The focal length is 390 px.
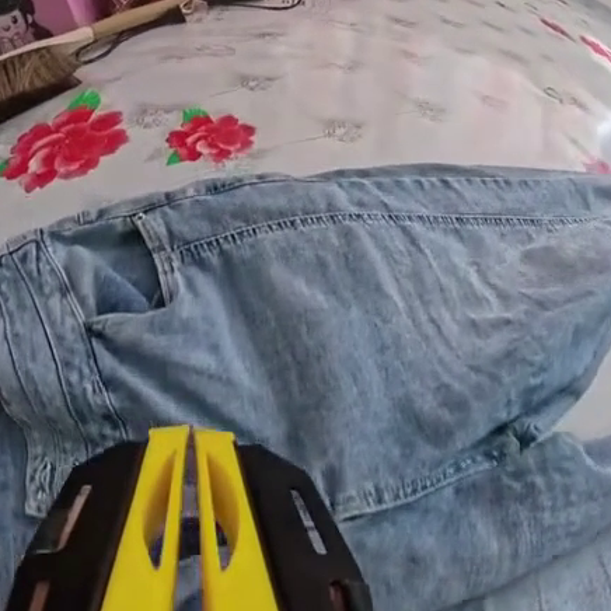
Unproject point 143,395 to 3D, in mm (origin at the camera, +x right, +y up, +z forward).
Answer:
(-120, -64, 271)

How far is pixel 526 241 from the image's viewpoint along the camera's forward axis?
449 mm

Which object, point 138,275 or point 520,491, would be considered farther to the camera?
point 138,275

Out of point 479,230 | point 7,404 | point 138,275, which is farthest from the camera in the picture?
point 479,230

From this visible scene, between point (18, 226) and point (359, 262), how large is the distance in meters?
0.383

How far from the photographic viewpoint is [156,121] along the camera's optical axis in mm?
491

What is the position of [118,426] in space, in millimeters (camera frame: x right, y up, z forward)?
(-141, -88, 265)

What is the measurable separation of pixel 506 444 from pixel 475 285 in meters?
0.168

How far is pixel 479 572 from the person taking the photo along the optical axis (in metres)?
0.246

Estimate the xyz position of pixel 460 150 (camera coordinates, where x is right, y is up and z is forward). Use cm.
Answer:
(21.0, 21.2, 51.5)

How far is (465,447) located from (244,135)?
0.416 metres

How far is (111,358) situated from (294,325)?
0.152m

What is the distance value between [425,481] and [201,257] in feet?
0.858

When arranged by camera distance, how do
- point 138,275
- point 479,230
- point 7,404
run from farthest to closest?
point 479,230, point 138,275, point 7,404

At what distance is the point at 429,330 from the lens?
35.5 cm

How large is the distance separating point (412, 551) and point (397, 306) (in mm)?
206

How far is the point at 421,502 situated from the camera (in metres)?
0.257

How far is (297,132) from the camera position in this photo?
492mm

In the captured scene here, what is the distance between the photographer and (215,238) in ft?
1.191

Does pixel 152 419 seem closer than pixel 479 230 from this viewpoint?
Yes

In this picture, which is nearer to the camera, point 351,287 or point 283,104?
point 351,287

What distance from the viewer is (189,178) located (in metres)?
0.435

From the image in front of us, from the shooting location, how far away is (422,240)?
0.420m
